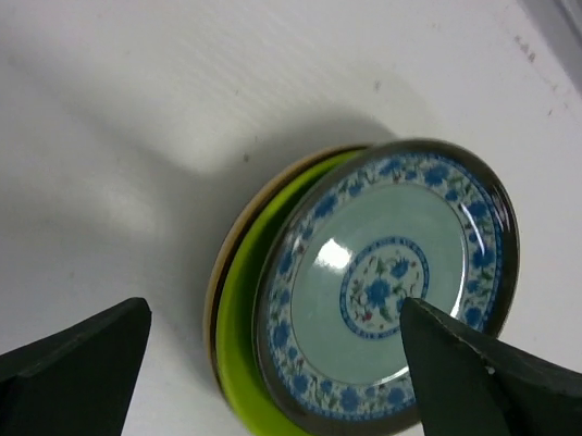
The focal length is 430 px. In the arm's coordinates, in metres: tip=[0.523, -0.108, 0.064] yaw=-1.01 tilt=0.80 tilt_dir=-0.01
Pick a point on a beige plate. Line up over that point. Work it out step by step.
Beige plate: pixel (250, 211)
Spot straight below the gripper: (255, 296)
Error right in the image ≈ 0.003 m
Error up in the image ≈ 0.031 m
Image right, in the arm's axes = (cos(yaw), sin(yaw)) = (cos(-1.01), sin(-1.01)) = (0.532, -0.847)
Image up, in the arm's axes = (-sin(yaw), cos(yaw)) = (0.847, 0.532)
Move = error right × image right + error up × image up = 0.003 × (0.532, -0.847) + 0.031 × (0.847, 0.532) = (0.028, 0.014) m
Target = tip + move = (0.523, -0.108) + (0.028, 0.014) = (0.551, -0.094) m
Length of the move = √(0.028² + 0.014²) = 0.031 m
Lined up already (within 0.02 m)? 0.031 ≥ 0.02, so no
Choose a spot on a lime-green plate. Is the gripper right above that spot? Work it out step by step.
Lime-green plate: pixel (250, 401)
Spot straight below the gripper: (255, 296)
Error right in the image ≈ -0.002 m
Error up in the image ≈ -0.045 m
Image right, in the arm's axes = (cos(yaw), sin(yaw)) = (cos(-1.01), sin(-1.01)) = (0.532, -0.847)
Image up, in the arm's axes = (-sin(yaw), cos(yaw)) = (0.847, 0.532)
Move = error right × image right + error up × image up = -0.002 × (0.532, -0.847) + (-0.045) × (0.847, 0.532) = (-0.039, -0.022) m
Target = tip + move = (0.523, -0.108) + (-0.039, -0.022) = (0.484, -0.130) m
Length of the move = √((-0.039)² + (-0.022)²) = 0.045 m
Lined up (within 0.02 m)? 0.045 ≥ 0.02, so no
